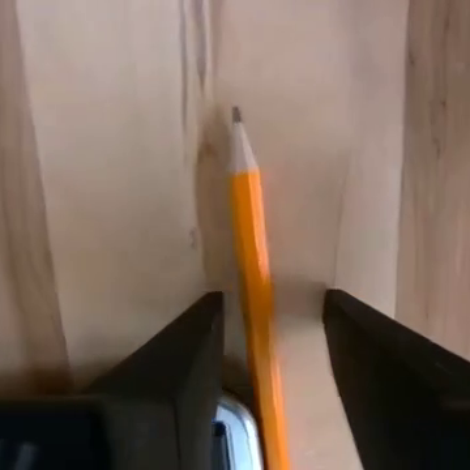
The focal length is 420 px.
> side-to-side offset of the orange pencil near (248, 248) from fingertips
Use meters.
left: 0.009 m
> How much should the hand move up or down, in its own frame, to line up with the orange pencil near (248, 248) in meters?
up: 0.018 m
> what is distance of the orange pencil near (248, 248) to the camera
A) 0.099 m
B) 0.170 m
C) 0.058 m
A
